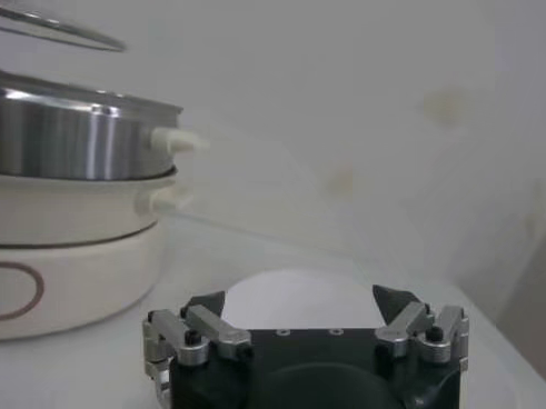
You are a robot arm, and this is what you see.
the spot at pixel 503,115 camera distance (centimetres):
65.4
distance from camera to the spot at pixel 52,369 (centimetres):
30.2
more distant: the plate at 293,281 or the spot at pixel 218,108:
spot at pixel 218,108
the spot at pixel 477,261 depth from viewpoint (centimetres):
70.8
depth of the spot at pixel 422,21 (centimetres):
64.1
